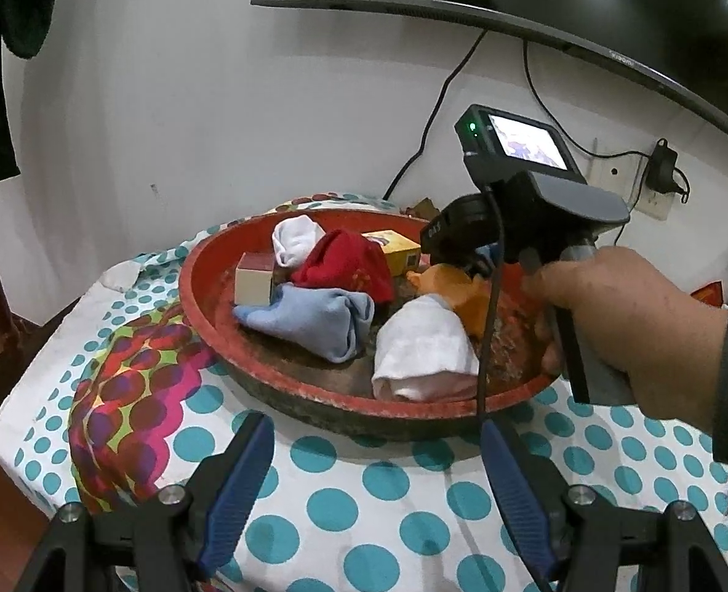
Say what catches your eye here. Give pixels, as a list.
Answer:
- tray (321,384)

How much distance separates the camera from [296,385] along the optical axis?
0.18 m

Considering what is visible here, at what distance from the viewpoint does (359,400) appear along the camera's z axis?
176 mm

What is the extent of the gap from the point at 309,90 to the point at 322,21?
4.57 inches

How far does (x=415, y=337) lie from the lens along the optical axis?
0.23 metres

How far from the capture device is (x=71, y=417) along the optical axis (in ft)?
0.63

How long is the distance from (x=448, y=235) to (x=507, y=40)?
39.1cm

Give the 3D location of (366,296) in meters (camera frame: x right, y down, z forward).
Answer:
(0.002, 0.000, 0.259)

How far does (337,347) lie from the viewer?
245 millimetres

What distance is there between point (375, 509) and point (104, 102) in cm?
83.7

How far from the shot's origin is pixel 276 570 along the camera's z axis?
12.9cm

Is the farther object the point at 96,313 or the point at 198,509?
the point at 96,313

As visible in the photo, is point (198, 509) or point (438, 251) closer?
point (198, 509)

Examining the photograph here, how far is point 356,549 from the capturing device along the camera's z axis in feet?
0.47

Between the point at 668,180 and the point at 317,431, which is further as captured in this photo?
the point at 668,180

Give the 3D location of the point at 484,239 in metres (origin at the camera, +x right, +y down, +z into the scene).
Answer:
(0.082, -0.039, 0.247)

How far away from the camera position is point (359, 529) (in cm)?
15.2

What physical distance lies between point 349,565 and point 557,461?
0.468ft
